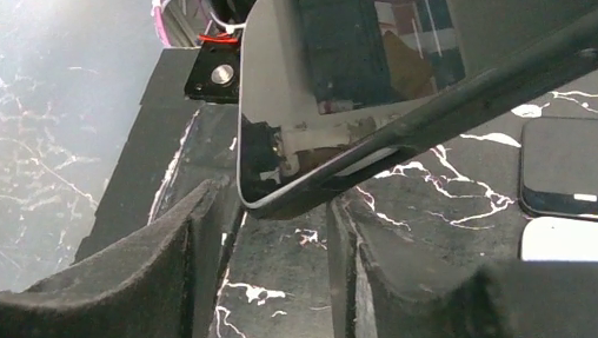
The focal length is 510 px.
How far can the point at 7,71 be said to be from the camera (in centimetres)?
52.8

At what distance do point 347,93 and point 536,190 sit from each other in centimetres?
25.5

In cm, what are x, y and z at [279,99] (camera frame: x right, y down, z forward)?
(-0.5, -1.9, 13.6)

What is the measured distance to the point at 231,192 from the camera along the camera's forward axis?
0.39m

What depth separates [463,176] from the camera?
0.34m

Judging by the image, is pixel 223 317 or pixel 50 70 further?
pixel 50 70

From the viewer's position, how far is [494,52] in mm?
77

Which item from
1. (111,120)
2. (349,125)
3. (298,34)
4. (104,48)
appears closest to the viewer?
(349,125)

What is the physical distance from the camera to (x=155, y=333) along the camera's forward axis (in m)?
0.08

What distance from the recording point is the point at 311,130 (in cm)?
12.0

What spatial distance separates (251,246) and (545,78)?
0.30 metres

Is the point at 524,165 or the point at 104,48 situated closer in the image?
the point at 524,165

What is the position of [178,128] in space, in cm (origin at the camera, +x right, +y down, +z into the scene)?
(-10.1, -3.4, 42.6)

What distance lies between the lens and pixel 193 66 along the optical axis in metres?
0.46

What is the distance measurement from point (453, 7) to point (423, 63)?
1.1 cm

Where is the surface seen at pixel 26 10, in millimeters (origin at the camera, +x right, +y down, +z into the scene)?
(-316, -184, 575)

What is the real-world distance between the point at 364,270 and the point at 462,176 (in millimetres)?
279

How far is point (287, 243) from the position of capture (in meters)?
0.35

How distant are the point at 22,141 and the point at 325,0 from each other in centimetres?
43.5

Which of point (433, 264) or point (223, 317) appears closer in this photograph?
point (433, 264)

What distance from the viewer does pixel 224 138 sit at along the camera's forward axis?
412mm

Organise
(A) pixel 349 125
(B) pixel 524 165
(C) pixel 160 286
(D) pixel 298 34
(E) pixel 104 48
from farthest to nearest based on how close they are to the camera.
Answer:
(E) pixel 104 48, (B) pixel 524 165, (D) pixel 298 34, (A) pixel 349 125, (C) pixel 160 286

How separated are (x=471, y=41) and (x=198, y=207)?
67mm
